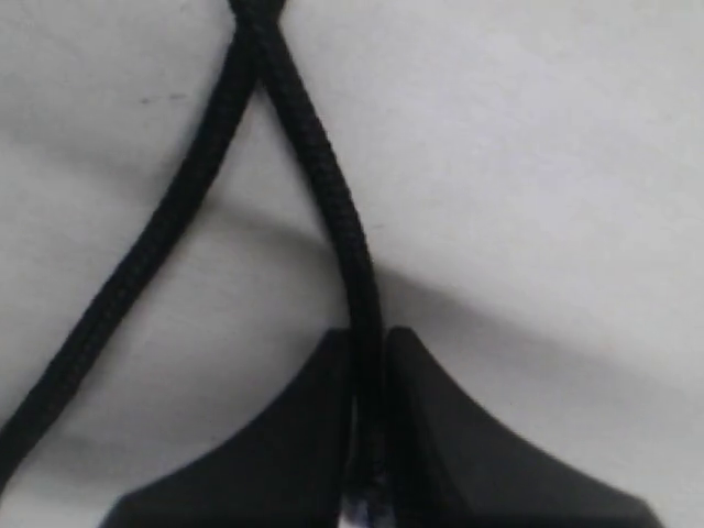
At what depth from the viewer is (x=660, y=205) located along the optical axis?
12.4 cm

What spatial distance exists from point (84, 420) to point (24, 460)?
0.015m

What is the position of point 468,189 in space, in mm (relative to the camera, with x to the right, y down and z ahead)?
(25, -11, 114)

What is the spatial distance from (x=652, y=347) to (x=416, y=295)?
0.064 metres

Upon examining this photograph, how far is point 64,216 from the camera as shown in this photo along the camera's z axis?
0.101 meters

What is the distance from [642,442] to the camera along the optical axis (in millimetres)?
146

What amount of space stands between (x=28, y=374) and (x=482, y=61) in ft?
0.358

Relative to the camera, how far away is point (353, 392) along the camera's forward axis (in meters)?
0.116

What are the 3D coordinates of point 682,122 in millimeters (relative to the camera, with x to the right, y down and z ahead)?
(72, -26, 118)

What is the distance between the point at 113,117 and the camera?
3.84 inches

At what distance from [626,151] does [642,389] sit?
0.063 m

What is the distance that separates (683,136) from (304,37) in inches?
3.34

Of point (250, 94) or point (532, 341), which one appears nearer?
point (250, 94)

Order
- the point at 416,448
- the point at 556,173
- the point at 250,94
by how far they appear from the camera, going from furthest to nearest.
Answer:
the point at 556,173 → the point at 250,94 → the point at 416,448

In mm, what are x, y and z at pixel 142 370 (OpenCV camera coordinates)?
(-43, 27, 114)

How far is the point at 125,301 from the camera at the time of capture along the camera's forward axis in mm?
104

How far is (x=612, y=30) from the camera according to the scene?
0.109 m

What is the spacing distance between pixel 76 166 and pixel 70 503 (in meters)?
0.075

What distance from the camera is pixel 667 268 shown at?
130mm

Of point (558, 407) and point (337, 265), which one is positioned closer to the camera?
point (337, 265)

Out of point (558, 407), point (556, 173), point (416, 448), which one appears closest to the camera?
point (416, 448)

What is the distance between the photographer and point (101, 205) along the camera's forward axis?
0.102 metres
